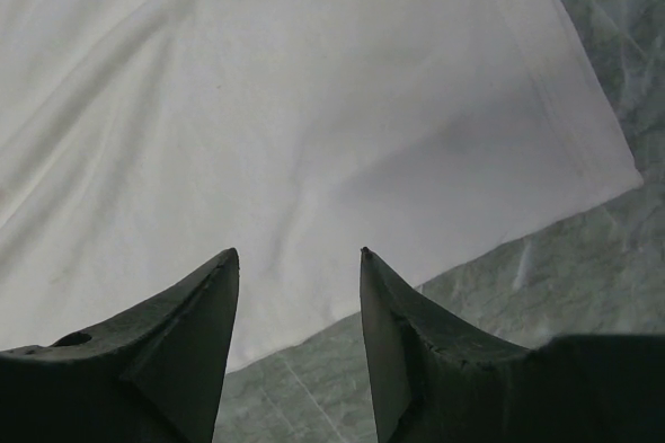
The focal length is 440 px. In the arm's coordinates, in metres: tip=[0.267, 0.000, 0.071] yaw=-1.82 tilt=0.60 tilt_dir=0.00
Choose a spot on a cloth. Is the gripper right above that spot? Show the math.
Cloth: pixel (162, 103)
Going straight down, the gripper lands at: (325, 208)
Error right in the image ≈ -0.075 m
Error up in the image ≈ 0.048 m
Image right, in the arm's axes = (cos(yaw), sin(yaw)) = (cos(-1.82), sin(-1.82)) = (-0.247, -0.969)
Image up, in the arm's axes = (-sin(yaw), cos(yaw)) = (0.969, -0.247)
Move = error right · image right + error up · image up = -0.075 · (-0.247, -0.969) + 0.048 · (0.969, -0.247) = (0.065, 0.061) m
Goal = tip + move = (0.267, 0.000) + (0.065, 0.061) = (0.332, 0.061) m
Distance to move = √(0.065² + 0.061²) = 0.089 m
Lined up (within 0.02 m)? 0.089 ≥ 0.02, so no
